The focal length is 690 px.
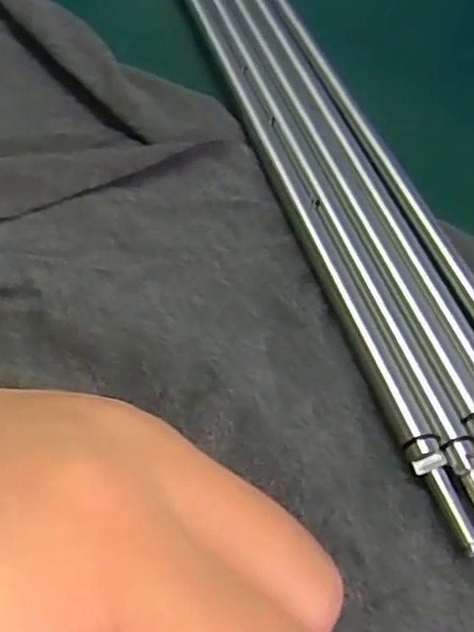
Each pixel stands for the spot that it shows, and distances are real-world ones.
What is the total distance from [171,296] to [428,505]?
82 millimetres

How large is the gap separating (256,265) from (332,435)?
0.056m

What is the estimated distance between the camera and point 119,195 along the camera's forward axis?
20.3 cm

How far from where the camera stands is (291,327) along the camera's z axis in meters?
0.177

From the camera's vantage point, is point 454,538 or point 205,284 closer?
point 454,538

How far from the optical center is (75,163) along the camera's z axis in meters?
0.203

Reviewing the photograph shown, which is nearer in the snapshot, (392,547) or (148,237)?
(392,547)

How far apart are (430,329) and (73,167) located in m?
0.110

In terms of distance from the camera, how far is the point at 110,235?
0.197 metres

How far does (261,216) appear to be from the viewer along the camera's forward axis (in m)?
0.202

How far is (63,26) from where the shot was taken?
0.769 ft

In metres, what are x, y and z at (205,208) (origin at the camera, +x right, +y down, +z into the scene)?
(-0.009, -0.031, 0.204)

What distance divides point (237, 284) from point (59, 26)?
4.54 inches

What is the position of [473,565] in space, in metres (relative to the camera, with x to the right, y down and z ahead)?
(0.050, 0.053, 0.145)

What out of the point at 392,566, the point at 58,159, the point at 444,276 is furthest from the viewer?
the point at 58,159

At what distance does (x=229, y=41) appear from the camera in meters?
0.243

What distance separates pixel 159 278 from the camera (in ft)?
0.609

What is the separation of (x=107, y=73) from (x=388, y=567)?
0.555 ft

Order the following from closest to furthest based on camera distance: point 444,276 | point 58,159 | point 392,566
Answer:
point 392,566, point 444,276, point 58,159

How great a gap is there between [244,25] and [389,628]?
20.1cm

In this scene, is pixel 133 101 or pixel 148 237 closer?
pixel 148 237

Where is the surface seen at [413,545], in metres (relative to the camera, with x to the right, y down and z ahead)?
(0.037, 0.048, 0.142)

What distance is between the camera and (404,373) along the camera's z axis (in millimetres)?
166
